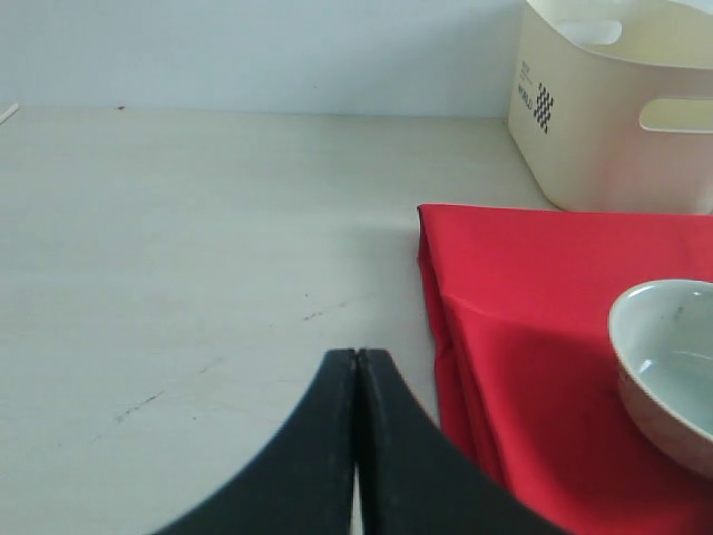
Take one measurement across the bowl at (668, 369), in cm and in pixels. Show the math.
Physical span ≈ 8.9 cm
Edges: (660, 280), (660, 449)
Span in pixels = 449 - 280 = 169 px
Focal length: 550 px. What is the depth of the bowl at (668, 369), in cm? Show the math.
Distance from the camera = focal length * physical span / span in pixels = 550 * 8.9 / 169 = 29.0 cm
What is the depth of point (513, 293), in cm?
34.6
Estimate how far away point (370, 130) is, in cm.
60.9
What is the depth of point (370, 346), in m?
0.344
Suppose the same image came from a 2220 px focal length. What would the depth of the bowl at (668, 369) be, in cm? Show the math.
Distance from the camera = focal length * physical span / span in pixels = 2220 * 8.9 / 169 = 116.9 cm
